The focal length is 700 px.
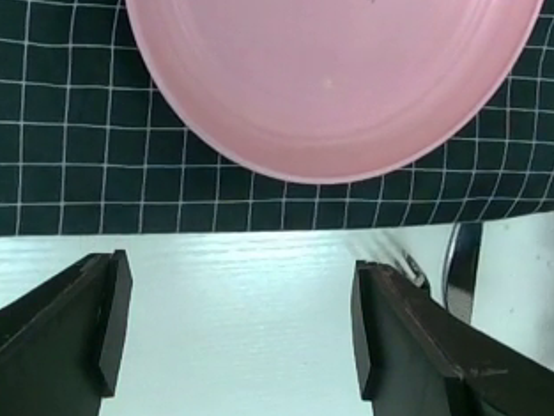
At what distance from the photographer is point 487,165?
0.36 m

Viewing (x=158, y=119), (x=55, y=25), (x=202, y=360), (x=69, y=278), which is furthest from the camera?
(x=202, y=360)

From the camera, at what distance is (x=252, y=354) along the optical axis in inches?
14.68

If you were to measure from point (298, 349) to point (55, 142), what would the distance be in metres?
0.18

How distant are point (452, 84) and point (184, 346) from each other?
0.605ft

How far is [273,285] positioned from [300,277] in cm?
1.5

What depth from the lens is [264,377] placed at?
0.38 meters

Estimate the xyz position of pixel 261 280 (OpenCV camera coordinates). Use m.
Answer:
(-0.008, 0.037, 0.356)

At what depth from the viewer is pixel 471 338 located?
99mm

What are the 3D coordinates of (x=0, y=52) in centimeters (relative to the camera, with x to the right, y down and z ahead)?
(-10.4, -5.9, 25.8)

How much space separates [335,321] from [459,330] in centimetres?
28.7

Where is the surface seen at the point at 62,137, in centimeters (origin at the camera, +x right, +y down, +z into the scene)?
(-8.7, -2.9, 27.9)

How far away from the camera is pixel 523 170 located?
14.62 inches

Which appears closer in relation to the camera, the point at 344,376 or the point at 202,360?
the point at 202,360

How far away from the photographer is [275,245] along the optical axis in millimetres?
351

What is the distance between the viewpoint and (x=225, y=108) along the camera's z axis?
292 millimetres

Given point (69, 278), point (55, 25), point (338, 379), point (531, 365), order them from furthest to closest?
1. point (338, 379)
2. point (55, 25)
3. point (69, 278)
4. point (531, 365)

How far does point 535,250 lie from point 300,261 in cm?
15.9

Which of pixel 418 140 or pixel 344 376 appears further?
pixel 344 376

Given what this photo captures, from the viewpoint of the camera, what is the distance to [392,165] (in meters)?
0.32

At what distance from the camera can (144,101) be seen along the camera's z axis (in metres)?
0.29

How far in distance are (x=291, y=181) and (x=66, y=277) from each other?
201mm

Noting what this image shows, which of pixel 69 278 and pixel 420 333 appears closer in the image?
pixel 420 333
